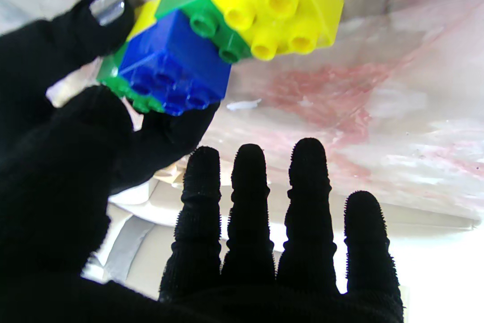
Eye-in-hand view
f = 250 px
camera to the yellow brick seen at (283, 27) distance pls
In centimetres, please.
It's roughly 8.1 cm from the lens.
How far off is the green brick seen at (211, 28) from whoever took this picture in centimetres?
I'd say 8.8 cm.
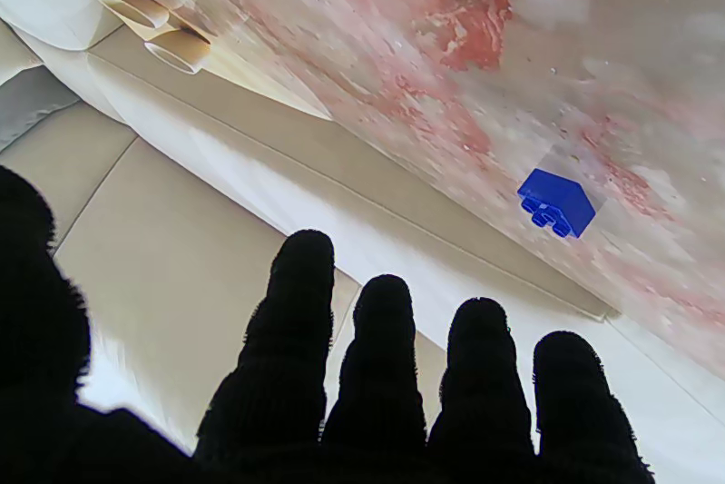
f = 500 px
camera to the small blue plastic toy brick distance pls
In centimetres, please.
It's roughly 27.0 cm from the lens.
